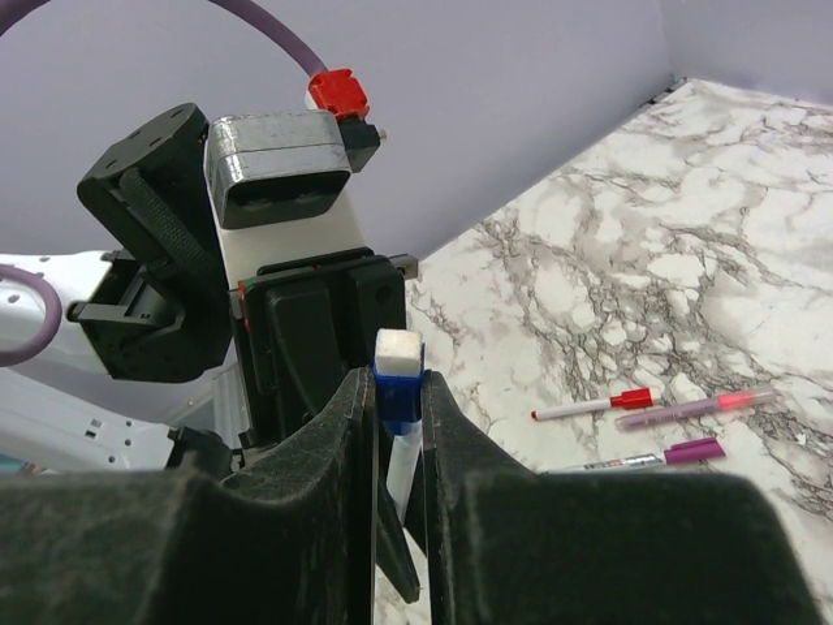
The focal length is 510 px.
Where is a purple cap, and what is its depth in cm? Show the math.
Position in the image: (707, 448)
Edges: (666, 456), (721, 446)
Span in the image = √((721 - 666)² + (456 - 446)²) = 56 px
True span ≈ 4.0 cm
Distance from the camera = focal length × true span / span in the image = 510 × 4.0 / 56 = 36.4 cm
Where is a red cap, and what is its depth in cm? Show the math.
Position in the image: (631, 400)
Edges: (611, 404), (651, 396)
Span in the image = √((651 - 611)² + (404 - 396)²) = 41 px
True span ≈ 3.4 cm
Distance from the camera = focal length × true span / span in the image = 510 × 3.4 / 41 = 42.3 cm
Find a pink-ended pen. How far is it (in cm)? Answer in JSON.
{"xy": [759, 396], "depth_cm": 39.0}
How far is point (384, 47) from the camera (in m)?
0.60
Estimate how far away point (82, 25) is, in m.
0.49
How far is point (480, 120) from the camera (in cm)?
69.5
